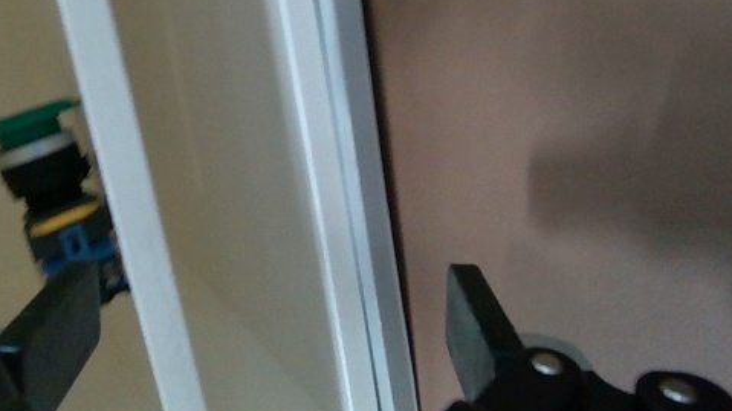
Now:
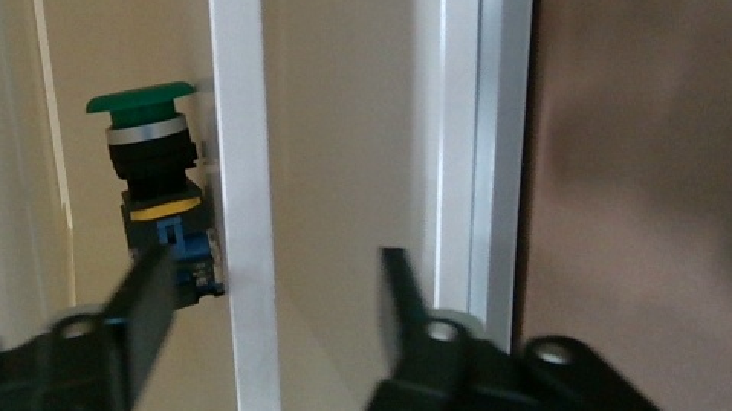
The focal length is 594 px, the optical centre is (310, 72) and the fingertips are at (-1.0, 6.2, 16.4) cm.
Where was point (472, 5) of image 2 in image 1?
out of view
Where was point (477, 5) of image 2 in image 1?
out of view
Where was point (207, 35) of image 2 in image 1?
[67, 43]
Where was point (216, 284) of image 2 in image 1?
[125, 281]
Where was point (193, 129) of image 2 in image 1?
[82, 141]
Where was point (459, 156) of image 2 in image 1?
[321, 127]
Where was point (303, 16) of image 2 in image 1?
[179, 27]
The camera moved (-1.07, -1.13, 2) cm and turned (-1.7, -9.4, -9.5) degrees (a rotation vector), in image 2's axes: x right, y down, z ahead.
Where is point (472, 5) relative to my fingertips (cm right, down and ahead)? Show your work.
In image 1: out of view, so can't triangulate
Estimated depth ≈ 16.9 cm
Right of the camera = (x - centre x) · depth / focal length = (472 - 310) · 16.9 / 594 = 4.6 cm
Down from the camera = (y - centre y) · depth / focal length = (5 - 72) · 16.9 / 594 = -1.9 cm
From the fingertips = (right, down, depth) - fingertips = (4.6, -1.9, 16.9) - (-1.0, 6.2, 16.4) = (5.6, -8.1, 0.5) cm
Between the fingers? no
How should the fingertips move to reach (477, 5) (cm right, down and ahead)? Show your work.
In image 1: out of view, so can't triangulate
Estimated depth ≈ 16.9 cm
Right of the camera = (x - centre x) · depth / focal length = (477 - 310) · 16.9 / 594 = 4.8 cm
Down from the camera = (y - centre y) · depth / focal length = (5 - 72) · 16.9 / 594 = -1.9 cm
From the fingertips = (right, down, depth) - fingertips = (4.8, -1.9, 16.9) - (-1.0, 6.2, 16.4) = (5.8, -8.1, 0.5) cm
Between the fingers? no
